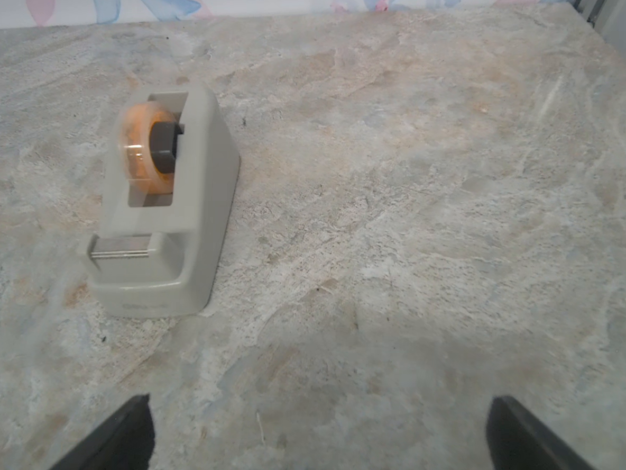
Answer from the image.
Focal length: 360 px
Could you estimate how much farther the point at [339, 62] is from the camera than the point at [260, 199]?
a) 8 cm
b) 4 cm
a

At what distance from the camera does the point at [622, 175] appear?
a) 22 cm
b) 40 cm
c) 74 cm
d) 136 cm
a

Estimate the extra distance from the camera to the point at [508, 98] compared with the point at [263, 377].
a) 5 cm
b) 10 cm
b

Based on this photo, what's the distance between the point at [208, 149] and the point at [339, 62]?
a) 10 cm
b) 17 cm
b

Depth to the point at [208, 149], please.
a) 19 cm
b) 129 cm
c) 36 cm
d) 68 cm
a

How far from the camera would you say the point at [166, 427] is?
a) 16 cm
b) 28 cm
a

